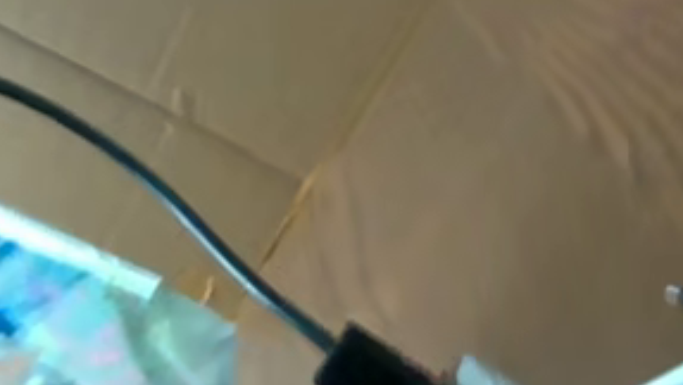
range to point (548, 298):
38.3 cm
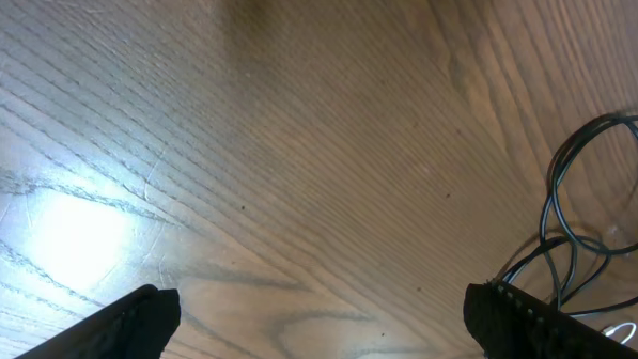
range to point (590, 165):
31.4 cm
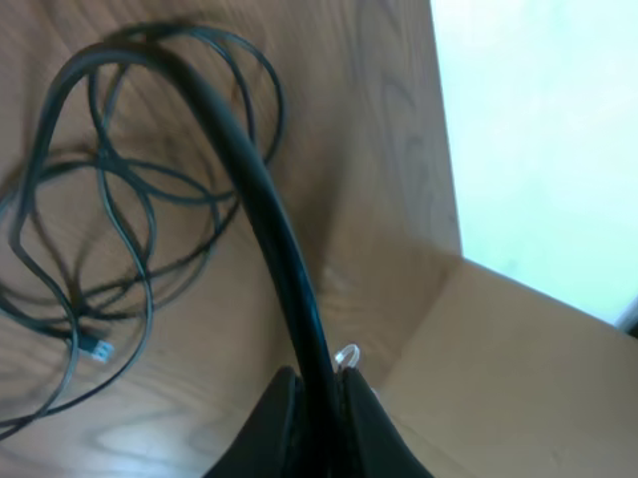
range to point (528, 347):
91.8 cm
